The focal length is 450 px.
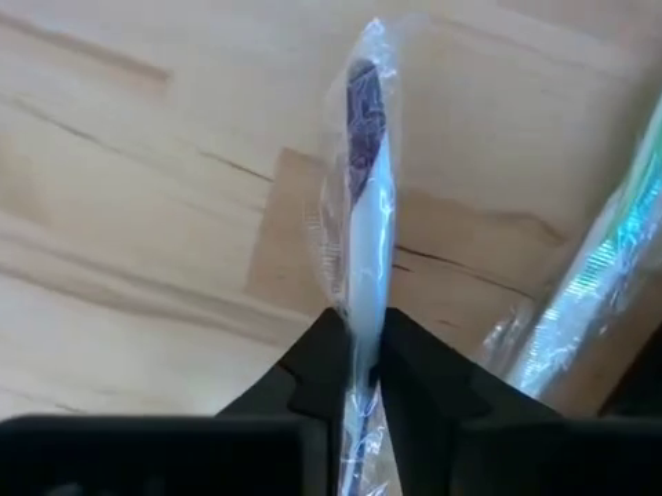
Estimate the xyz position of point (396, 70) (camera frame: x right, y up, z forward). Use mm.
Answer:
(15, 40, 100)

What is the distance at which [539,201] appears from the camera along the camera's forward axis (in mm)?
107

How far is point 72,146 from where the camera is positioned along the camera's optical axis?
0.380ft

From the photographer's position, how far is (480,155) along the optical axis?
105mm

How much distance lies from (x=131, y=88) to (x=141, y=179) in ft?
0.075

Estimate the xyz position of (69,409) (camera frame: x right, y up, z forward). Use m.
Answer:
(-0.090, -0.056, 0.150)

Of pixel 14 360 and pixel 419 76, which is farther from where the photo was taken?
pixel 14 360

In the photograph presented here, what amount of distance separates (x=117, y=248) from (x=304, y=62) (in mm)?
73

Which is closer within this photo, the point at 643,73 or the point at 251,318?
the point at 643,73

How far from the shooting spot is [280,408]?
5.9 cm

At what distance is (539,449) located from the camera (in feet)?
0.135

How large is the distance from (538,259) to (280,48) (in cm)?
8.0

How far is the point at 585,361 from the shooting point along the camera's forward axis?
12.0 cm

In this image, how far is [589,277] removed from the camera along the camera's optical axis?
0.356 feet

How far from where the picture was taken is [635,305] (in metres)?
0.113

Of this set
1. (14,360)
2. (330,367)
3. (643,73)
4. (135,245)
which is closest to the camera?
(330,367)

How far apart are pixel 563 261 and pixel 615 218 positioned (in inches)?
0.59

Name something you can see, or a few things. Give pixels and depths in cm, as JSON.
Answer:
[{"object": "wrapped toothbrush", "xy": [364, 207], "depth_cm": 9.7}, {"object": "green toothbrush", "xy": [651, 179], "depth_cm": 9.9}]
